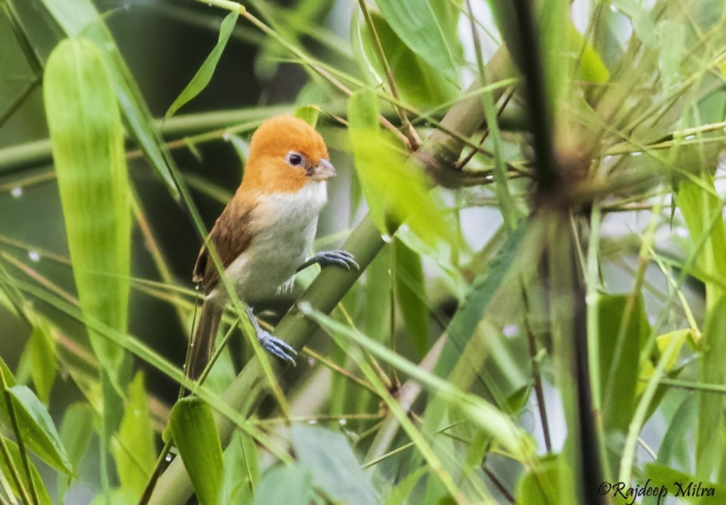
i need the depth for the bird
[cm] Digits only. 51
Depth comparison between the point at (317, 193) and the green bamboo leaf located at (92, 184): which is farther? point at (317, 193)
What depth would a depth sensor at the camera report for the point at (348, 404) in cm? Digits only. 52
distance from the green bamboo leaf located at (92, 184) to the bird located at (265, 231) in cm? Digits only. 12
